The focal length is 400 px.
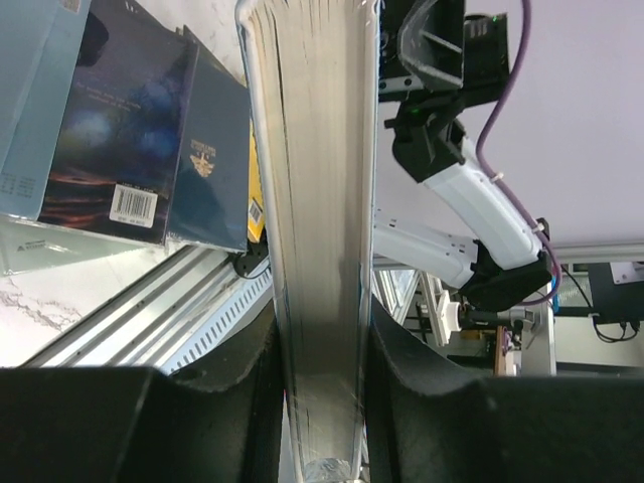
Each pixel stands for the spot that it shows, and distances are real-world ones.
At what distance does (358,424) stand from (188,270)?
0.417 meters

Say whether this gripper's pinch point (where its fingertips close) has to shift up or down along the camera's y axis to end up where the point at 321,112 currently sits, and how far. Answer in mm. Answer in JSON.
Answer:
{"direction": "up", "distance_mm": 45}

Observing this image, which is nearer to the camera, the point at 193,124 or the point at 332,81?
the point at 332,81

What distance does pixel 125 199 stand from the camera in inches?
13.32

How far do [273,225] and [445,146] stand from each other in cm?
35.2

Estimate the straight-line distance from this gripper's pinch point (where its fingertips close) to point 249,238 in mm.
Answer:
433

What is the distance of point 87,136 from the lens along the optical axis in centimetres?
32.5

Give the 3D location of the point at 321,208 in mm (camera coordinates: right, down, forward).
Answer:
(-1, -8, 90)

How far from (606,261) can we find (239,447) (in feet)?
2.851

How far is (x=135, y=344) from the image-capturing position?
1.394ft

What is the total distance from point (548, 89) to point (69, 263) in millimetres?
735

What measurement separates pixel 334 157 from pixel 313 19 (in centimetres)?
2.6

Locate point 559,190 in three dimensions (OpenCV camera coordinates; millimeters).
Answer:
(434, -98, 731)

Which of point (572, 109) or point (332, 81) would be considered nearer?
point (332, 81)

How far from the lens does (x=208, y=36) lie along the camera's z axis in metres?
0.556

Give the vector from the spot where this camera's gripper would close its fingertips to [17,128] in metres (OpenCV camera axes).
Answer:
(-0.229, -0.104, 0.140)

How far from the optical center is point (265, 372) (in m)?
0.077

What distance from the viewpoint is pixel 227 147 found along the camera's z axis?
0.468m

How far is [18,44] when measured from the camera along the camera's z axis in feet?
0.974

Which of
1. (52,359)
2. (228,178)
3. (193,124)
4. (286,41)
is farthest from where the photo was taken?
(228,178)

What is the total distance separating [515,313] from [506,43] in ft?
2.674

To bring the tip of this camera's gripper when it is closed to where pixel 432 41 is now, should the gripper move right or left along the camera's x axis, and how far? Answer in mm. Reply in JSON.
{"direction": "right", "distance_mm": 69}

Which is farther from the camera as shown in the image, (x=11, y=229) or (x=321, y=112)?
(x=11, y=229)

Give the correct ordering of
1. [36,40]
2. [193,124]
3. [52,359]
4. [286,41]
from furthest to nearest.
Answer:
[193,124], [52,359], [36,40], [286,41]

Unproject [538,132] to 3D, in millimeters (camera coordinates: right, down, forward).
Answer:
(377, -198, 697)

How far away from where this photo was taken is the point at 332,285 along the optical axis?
10.0cm

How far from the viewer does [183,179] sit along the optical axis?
0.409 metres
